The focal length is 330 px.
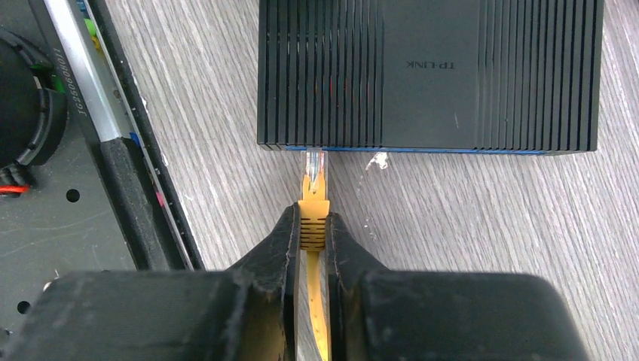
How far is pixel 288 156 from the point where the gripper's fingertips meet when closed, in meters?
0.033

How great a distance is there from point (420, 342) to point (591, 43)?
15.9 centimetres

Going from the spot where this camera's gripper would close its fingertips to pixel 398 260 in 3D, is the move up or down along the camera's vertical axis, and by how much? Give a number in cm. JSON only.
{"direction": "down", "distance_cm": 2.2}

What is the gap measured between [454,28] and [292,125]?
75 millimetres

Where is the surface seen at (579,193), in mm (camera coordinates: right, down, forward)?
(129, 6, 160)

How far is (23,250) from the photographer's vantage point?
14.9 centimetres

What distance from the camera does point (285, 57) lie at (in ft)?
0.427

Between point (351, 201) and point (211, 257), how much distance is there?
0.074 metres

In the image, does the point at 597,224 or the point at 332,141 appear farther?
the point at 597,224

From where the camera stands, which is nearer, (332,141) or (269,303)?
(269,303)

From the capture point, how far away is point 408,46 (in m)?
0.130

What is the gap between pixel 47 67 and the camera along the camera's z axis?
0.467 ft

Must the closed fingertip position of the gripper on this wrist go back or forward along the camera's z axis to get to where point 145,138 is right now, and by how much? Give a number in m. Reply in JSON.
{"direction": "forward", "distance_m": 0.023}

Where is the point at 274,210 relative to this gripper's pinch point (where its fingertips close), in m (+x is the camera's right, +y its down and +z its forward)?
(-0.020, -0.002, 0.009)

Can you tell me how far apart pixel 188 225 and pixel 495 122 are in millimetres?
146

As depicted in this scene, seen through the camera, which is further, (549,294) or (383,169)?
(383,169)

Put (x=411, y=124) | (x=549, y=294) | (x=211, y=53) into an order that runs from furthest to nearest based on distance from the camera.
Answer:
(x=211, y=53), (x=411, y=124), (x=549, y=294)

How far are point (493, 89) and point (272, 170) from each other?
0.335 ft

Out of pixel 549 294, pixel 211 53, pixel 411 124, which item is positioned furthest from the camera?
pixel 211 53

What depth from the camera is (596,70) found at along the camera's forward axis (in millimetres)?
131

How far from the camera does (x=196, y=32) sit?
0.155m

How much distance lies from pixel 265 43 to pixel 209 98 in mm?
44

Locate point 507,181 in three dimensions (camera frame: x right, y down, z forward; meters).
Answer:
(0.092, 0.000, 0.160)

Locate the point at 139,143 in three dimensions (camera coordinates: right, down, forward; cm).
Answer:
(-9.5, -2.0, 16.9)

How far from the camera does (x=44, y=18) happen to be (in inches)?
5.94

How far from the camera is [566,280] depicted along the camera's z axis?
0.531 ft

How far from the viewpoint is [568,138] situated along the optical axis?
0.134 m
